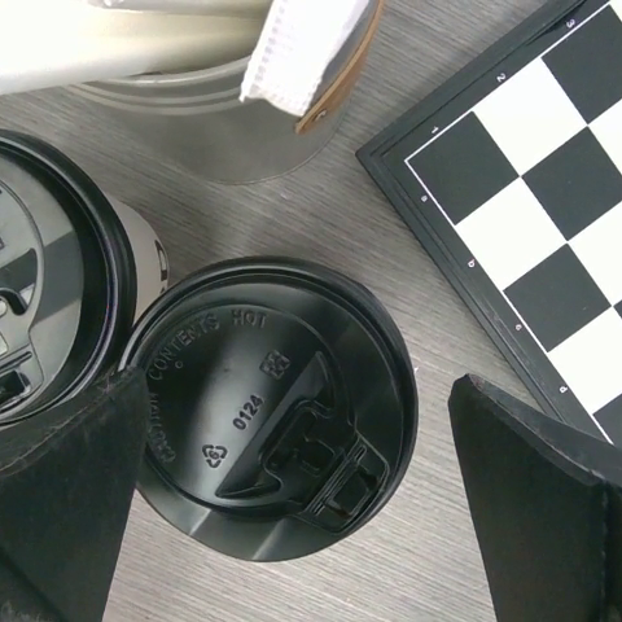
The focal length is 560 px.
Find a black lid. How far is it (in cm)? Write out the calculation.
Location: (268, 349)
Edges: (254, 259), (292, 558)
Span in the image = √((292 − 254)² + (558 − 259)²) = 301 px
True span ≈ 8.7 cm
Distance from the camera = focal length × true span / span in the image = 560 × 8.7 / 301 = 16.2 cm
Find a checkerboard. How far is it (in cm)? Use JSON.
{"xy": [620, 178], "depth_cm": 24.5}
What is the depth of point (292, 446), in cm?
15.9
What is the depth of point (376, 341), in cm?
15.7
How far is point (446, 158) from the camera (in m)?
0.24
